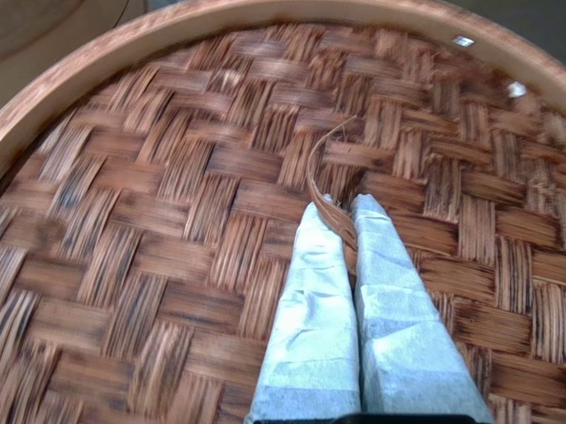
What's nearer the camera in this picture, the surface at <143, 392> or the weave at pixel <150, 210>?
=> surface at <143, 392>
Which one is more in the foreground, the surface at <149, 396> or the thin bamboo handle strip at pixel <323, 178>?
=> surface at <149, 396>
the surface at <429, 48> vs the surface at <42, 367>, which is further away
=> surface at <429, 48>
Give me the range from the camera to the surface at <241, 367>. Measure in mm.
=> 131
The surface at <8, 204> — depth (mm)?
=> 162
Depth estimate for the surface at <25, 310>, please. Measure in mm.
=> 145
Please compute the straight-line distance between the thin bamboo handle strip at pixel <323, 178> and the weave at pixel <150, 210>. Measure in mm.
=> 65
